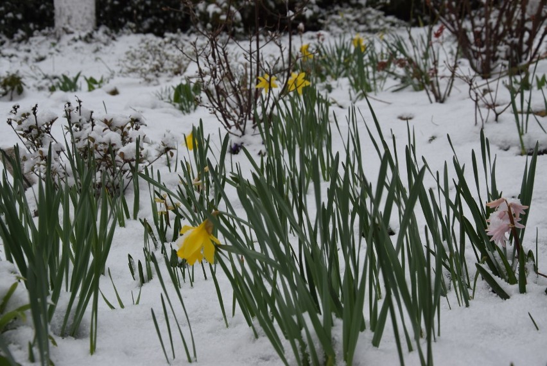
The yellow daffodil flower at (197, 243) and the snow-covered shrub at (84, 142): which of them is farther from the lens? the snow-covered shrub
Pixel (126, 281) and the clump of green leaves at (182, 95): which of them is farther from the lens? the clump of green leaves at (182, 95)
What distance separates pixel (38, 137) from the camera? 149.4 cm
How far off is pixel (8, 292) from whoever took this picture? 91.4 cm
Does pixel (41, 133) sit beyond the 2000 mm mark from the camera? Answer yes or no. no
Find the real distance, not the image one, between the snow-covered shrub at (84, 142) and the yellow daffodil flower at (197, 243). 76.3 cm
